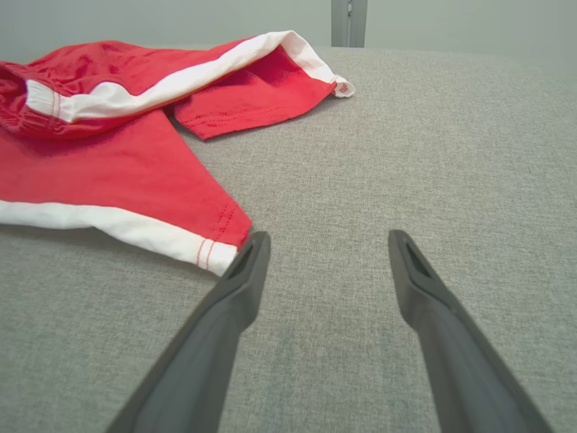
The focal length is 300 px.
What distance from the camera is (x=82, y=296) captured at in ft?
0.564

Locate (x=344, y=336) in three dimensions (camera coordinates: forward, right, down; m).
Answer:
(0.142, 0.027, 0.058)

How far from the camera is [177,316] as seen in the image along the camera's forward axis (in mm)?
158

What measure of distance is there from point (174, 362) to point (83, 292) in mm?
142

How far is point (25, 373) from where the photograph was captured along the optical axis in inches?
6.13

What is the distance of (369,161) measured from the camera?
208mm

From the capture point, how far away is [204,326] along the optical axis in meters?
0.072

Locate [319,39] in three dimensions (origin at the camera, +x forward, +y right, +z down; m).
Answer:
(0.665, 0.071, -0.403)

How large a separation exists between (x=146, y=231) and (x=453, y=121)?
23.8cm

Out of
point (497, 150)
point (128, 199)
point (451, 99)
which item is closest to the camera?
point (128, 199)

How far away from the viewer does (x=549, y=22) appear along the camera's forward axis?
529 millimetres

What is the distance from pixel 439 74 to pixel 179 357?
0.345 metres

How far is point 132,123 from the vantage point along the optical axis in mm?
224

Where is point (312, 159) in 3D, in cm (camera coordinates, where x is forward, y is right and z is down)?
(21.4, 1.8, -4.1)

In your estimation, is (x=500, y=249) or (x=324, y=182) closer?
(x=500, y=249)

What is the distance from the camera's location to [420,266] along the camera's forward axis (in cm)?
8.6

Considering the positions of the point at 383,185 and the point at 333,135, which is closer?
the point at 383,185

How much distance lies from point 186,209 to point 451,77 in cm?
28.8

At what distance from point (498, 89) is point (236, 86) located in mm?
250

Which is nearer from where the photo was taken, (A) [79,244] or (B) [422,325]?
(B) [422,325]

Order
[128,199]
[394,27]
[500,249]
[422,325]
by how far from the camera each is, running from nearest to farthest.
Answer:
[422,325]
[500,249]
[128,199]
[394,27]

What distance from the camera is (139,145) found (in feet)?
0.682

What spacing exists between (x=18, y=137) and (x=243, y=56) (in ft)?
0.600
